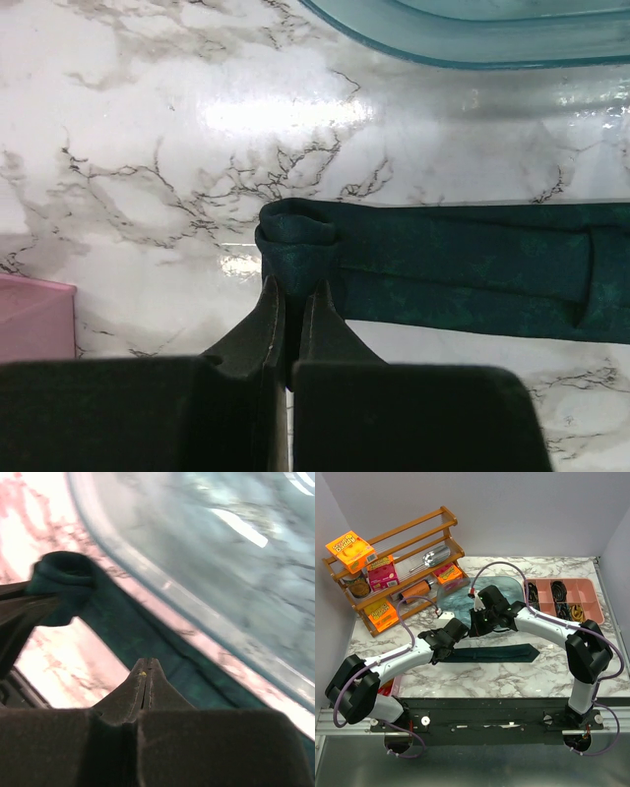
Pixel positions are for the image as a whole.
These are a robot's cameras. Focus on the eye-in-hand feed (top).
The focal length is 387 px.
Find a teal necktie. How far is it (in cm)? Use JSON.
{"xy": [463, 267], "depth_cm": 17.7}
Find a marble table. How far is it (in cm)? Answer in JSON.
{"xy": [147, 148], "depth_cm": 19.7}
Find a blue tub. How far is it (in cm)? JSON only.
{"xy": [472, 44], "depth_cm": 16.5}
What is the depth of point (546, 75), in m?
0.164
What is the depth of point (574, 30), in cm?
15.9
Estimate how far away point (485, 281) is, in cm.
17.7
